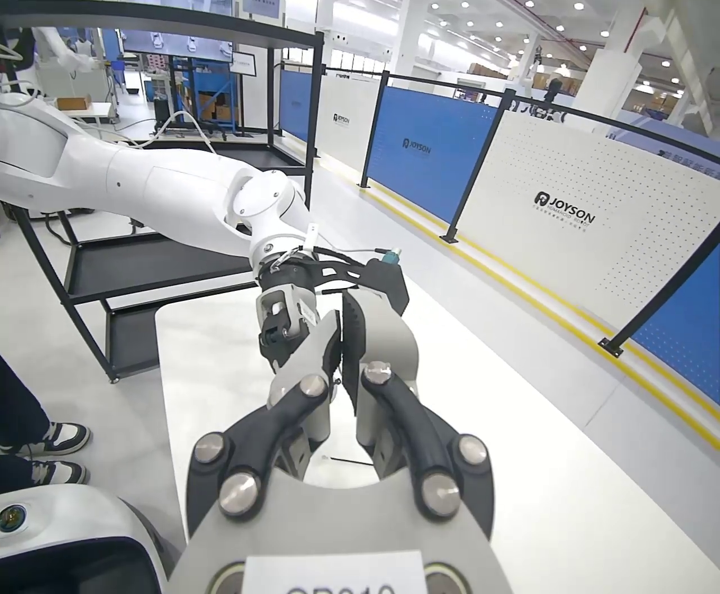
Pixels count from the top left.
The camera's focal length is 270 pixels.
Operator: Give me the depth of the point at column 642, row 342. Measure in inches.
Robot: 55.2 in
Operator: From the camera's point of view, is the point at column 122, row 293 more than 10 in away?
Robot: Yes
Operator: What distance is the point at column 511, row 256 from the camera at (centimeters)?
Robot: 174.3 cm
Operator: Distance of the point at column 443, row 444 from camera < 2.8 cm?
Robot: No
